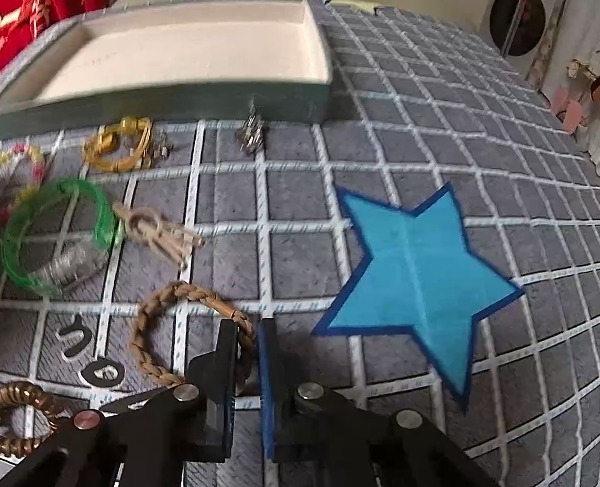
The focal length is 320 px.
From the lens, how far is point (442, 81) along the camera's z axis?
0.925 feet

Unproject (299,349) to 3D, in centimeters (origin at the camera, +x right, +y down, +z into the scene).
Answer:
(0.1, 4.6, 13.6)

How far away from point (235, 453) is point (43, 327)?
113 millimetres

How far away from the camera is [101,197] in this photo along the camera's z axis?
15.2cm

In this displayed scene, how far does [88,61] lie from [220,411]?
0.358 m

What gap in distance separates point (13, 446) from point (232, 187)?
7.18 inches

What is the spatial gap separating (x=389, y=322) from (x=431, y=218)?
0.072 metres

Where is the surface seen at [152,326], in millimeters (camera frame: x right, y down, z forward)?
(-66, 38, 131)

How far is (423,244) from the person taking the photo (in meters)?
0.173

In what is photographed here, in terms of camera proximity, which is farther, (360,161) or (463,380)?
(360,161)

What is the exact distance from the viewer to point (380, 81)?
260 mm

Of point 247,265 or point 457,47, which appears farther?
point 457,47

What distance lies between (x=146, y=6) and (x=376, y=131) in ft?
1.031

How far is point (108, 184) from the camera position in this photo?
17.0 centimetres

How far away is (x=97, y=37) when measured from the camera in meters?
0.285

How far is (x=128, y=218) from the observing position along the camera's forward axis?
0.151 m

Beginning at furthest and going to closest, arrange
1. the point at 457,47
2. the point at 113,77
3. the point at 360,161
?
the point at 457,47
the point at 113,77
the point at 360,161

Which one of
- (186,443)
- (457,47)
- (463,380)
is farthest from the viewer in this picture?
(457,47)

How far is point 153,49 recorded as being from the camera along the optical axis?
0.257m

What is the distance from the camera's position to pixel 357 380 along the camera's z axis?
0.431ft

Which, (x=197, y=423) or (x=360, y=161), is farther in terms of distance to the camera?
(x=360, y=161)

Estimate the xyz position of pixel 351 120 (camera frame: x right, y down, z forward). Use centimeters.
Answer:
(4.0, -8.9, 22.1)
